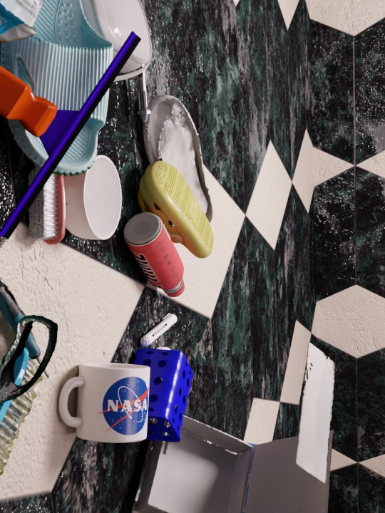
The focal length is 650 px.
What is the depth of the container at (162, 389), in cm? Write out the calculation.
Edge pixels: (163, 348), (163, 441)
True size ≈ 14.0 cm
Size in pixels = 441 - 348 = 93 px
Distance from the camera = focal length * true size / size in pixels = 650 * 14.0 / 93 = 97.8 cm
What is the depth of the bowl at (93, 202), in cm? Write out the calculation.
Edge pixels: (97, 155), (97, 240)
True size ≈ 10.5 cm
Size in pixels = 240 - 155 = 85 px
Distance from the camera = focal length * true size / size in pixels = 650 * 10.5 / 85 = 80.3 cm
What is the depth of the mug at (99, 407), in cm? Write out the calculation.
Edge pixels: (58, 402), (149, 402)
True size ≈ 11.5 cm
Size in pixels = 149 - 58 = 91 px
Distance from the camera = focal length * true size / size in pixels = 650 * 11.5 / 91 = 82.1 cm
